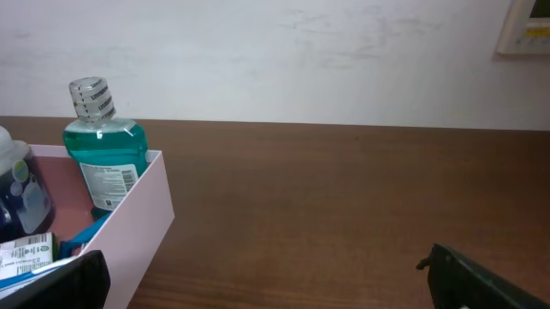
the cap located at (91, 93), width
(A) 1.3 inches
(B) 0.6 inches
A
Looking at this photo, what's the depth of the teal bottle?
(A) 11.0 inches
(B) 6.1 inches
A
